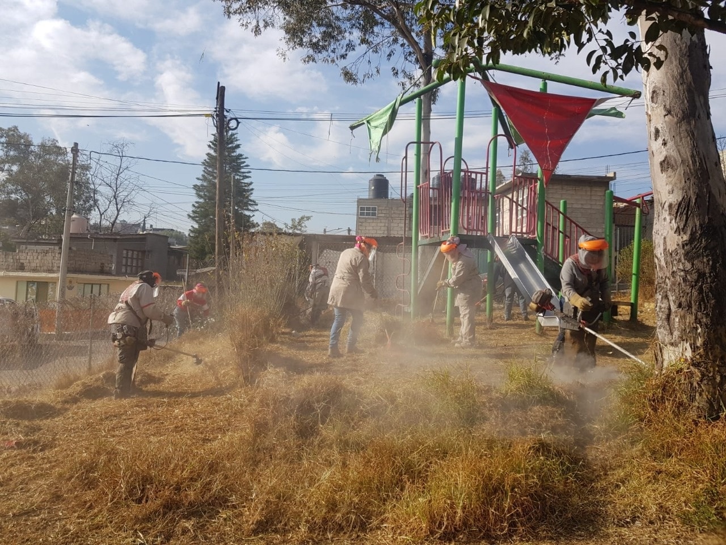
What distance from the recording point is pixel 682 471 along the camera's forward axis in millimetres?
3566

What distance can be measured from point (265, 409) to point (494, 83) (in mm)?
5688

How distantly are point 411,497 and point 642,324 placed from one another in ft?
24.9

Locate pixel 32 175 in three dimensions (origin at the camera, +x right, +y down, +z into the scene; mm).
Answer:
(-27139, -7977, 46344)

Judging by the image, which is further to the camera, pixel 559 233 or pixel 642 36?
pixel 559 233

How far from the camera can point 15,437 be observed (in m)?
4.91

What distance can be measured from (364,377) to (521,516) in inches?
107

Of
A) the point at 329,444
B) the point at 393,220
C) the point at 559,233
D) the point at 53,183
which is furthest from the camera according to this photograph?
the point at 53,183

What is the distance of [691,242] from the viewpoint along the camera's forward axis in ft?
13.0

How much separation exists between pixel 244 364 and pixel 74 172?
67.8 ft

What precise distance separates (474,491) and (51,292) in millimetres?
33565

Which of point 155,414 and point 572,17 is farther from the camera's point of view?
point 155,414

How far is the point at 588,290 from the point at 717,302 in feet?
6.95

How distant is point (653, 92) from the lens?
167 inches

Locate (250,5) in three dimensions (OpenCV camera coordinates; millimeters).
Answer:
(-2908, -6928, 14672)

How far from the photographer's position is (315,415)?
15.4 feet

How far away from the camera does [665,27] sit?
3074 millimetres

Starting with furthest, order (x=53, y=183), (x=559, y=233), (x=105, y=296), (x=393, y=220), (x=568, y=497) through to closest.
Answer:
(x=53, y=183) > (x=393, y=220) > (x=105, y=296) > (x=559, y=233) > (x=568, y=497)

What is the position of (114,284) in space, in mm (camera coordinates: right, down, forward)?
(-14366, 706, 32719)

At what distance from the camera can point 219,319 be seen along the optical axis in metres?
10.9

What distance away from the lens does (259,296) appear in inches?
374

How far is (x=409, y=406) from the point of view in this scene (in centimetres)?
463

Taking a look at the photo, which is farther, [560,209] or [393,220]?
[393,220]
